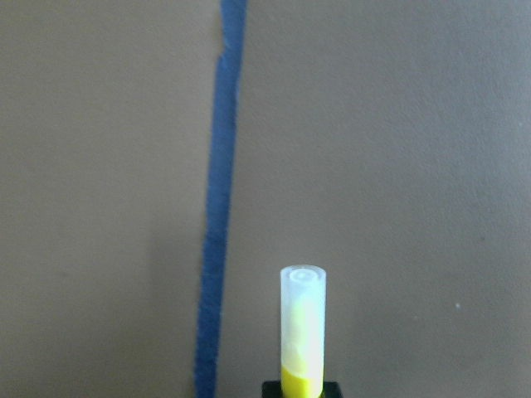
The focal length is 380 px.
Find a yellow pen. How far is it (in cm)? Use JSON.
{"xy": [303, 282], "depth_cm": 12.9}
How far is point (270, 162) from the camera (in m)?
0.155
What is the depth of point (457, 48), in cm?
14.8
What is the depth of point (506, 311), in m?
0.161
